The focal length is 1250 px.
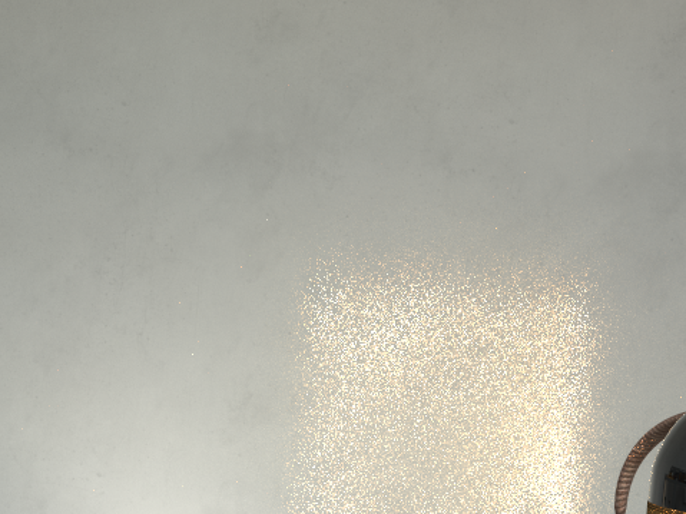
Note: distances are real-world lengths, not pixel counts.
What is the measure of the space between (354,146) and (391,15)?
449 millimetres

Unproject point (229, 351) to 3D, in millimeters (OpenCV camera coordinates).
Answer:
(-388, 323, 4286)

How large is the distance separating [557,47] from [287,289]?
118 centimetres

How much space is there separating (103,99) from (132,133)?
0.52 ft

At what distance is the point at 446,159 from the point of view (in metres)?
4.30

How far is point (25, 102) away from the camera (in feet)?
14.3

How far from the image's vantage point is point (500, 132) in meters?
4.30

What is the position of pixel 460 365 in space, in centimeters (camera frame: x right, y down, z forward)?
(38, 37, 426)

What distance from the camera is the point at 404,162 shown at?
169 inches

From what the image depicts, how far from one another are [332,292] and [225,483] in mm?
751

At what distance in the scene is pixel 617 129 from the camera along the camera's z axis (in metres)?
4.29

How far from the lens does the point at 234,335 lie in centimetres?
429

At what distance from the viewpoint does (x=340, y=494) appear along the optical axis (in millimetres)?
4244

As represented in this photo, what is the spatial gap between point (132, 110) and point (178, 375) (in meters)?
0.93

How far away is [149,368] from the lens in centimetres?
429

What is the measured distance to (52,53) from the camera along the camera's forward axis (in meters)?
4.37

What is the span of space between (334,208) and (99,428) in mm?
1116

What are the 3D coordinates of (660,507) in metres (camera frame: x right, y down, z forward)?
(0.16, 0.13, 0.68)
